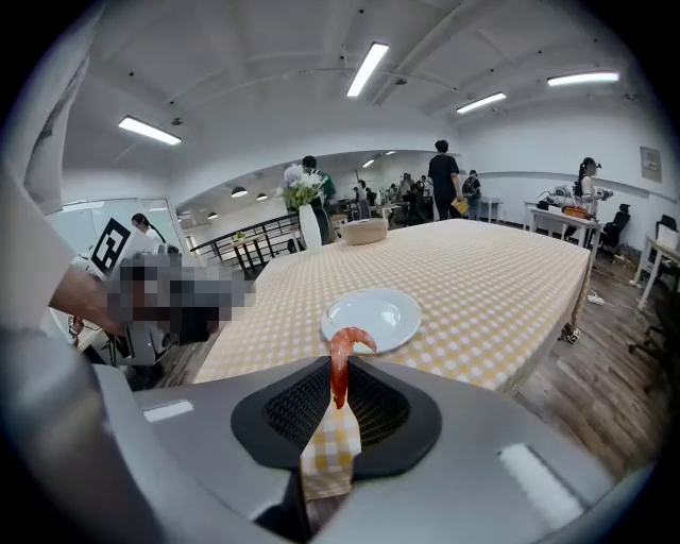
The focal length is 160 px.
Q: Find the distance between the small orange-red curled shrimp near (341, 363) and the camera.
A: Approximately 10.5 centimeters
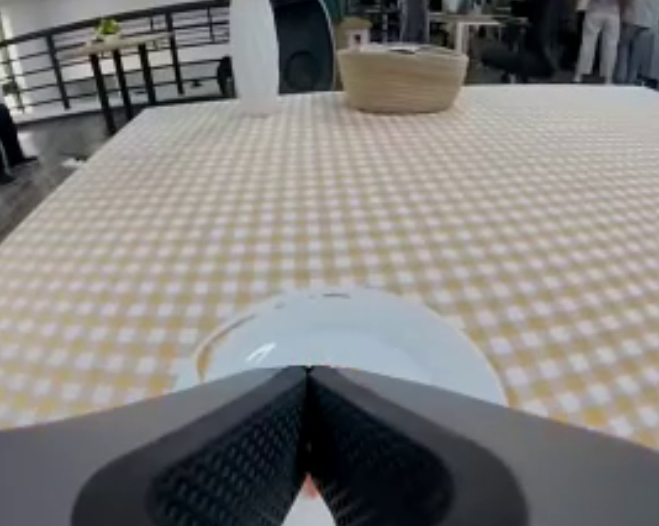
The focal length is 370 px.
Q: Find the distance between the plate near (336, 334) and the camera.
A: Approximately 20.6 centimeters
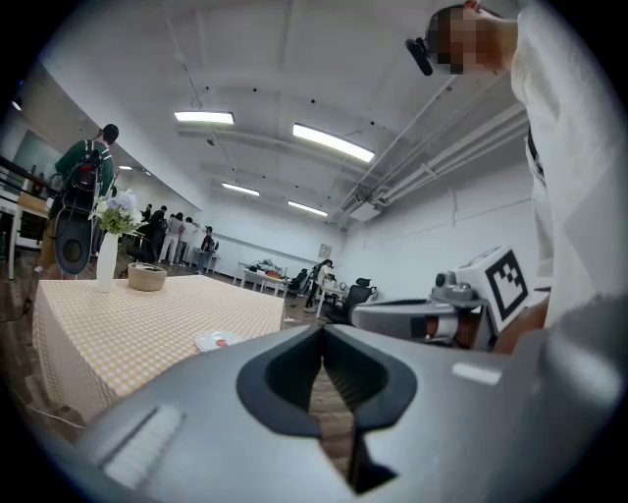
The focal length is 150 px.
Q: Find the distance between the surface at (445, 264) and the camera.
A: Approximately 162.6 centimeters
